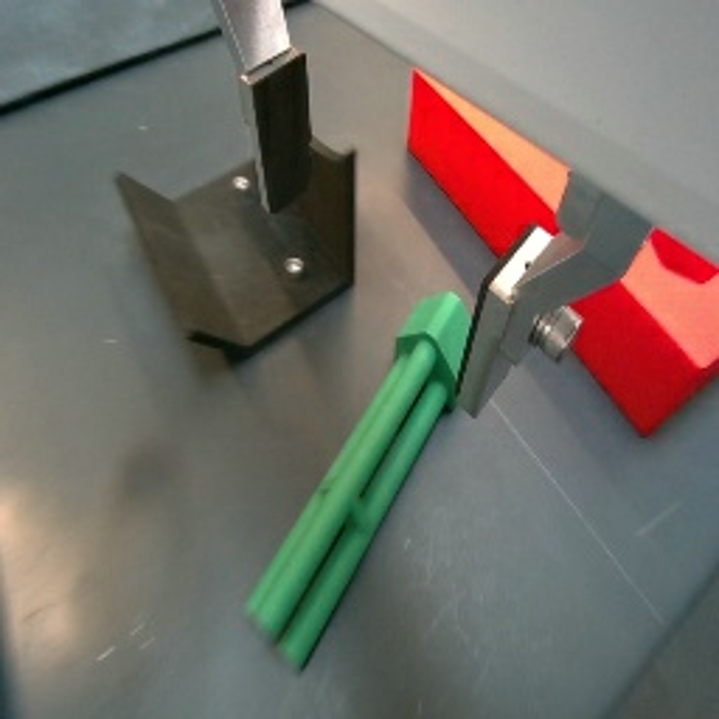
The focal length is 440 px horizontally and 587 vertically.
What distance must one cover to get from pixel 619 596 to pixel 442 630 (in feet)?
0.27

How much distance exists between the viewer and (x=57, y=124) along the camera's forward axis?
1.190 feet

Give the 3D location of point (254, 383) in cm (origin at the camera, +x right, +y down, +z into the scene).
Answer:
(-5.5, 1.0, 25.0)

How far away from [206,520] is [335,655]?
7.8 centimetres

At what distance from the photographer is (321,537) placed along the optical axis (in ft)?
0.59

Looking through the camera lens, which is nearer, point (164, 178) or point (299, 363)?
point (299, 363)

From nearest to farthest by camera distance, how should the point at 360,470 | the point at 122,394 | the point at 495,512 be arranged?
1. the point at 360,470
2. the point at 495,512
3. the point at 122,394

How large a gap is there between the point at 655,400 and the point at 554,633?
10.3 cm

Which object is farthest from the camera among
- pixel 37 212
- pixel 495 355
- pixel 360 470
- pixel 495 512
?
pixel 37 212

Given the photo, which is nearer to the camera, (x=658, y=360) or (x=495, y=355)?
(x=495, y=355)

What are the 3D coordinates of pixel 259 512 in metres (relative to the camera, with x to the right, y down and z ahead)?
(-0.045, 0.057, 0.216)

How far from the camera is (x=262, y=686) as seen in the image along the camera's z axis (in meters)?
0.18

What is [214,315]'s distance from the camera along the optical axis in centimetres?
24.6

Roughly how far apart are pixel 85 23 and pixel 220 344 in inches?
12.14

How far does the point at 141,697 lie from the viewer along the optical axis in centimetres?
18.0

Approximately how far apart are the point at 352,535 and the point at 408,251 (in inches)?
6.17

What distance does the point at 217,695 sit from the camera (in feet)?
0.59

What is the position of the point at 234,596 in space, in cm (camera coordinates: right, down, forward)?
(-5.3, 8.1, 19.9)

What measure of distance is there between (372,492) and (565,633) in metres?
0.10

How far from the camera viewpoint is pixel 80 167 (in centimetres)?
33.8

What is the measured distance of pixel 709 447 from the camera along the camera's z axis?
23.2 centimetres

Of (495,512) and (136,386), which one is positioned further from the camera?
(136,386)

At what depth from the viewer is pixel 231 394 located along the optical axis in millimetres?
246
